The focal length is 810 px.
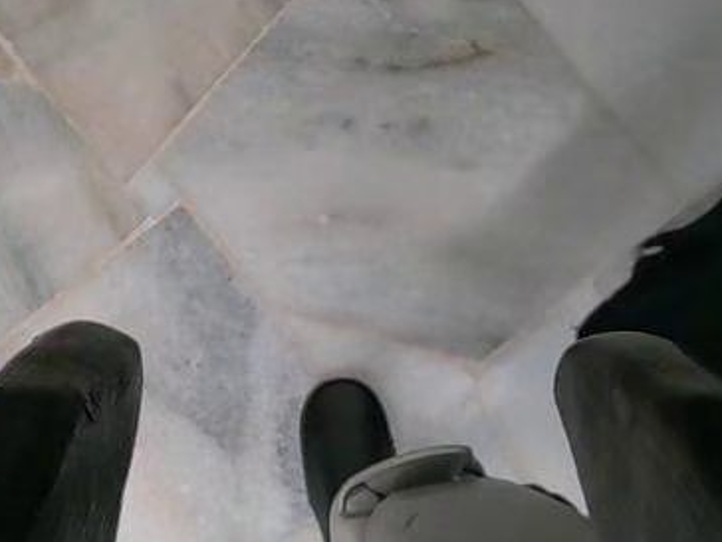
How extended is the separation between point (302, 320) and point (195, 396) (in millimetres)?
103

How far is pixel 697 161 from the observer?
66.7 cm

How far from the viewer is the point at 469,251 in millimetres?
646

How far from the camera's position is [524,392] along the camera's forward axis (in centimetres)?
63.7

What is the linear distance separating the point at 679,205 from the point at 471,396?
22.5cm

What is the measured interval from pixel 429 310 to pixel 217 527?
23.7 centimetres

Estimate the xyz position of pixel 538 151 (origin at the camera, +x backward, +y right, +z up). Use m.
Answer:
(-0.658, 0.140, 0.094)

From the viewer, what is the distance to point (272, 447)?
0.619 metres

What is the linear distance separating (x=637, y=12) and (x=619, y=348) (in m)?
0.647

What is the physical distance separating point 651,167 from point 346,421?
0.317 metres

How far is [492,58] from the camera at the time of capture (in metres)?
0.663

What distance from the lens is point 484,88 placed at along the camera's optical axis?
660 millimetres

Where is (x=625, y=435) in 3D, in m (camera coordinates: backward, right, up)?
(-0.085, 0.027, -0.017)

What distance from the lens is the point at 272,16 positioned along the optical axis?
0.654 metres

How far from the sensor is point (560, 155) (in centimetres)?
65.9

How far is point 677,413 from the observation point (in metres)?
0.078

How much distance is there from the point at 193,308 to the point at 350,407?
145mm

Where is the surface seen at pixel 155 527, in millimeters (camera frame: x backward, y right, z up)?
(-608, -160, -200)
